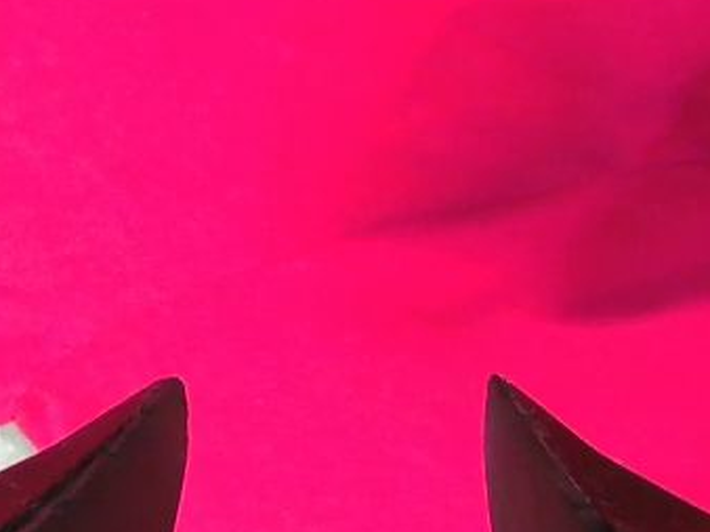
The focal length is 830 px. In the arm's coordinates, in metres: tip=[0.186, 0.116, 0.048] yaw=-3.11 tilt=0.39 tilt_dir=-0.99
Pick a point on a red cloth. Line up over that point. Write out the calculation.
Red cloth: pixel (332, 114)
Where the gripper would land: (377, 292)
Gap right in the picture ≈ -0.010 m
Gap up in the picture ≈ 0.040 m
Picture right, in the arm's axes = (cos(yaw), sin(yaw)) = (cos(-3.11), sin(-3.11)) = (-1.000, -0.032)
Picture up, in the arm's axes = (-sin(yaw), cos(yaw)) = (0.032, -1.000)
Move = gap right × picture right + gap up × picture up = -0.010 × (-1.000, -0.032) + 0.040 × (0.032, -1.000) = (0.011, -0.040) m
New position = tip + move = (0.186, 0.116) + (0.011, -0.040) = (0.197, 0.076) m
Length of the move = √(0.011² + (-0.040)²) = 0.041 m
Lined up already (within 0.02 m)? 0.041 ≥ 0.02, so no
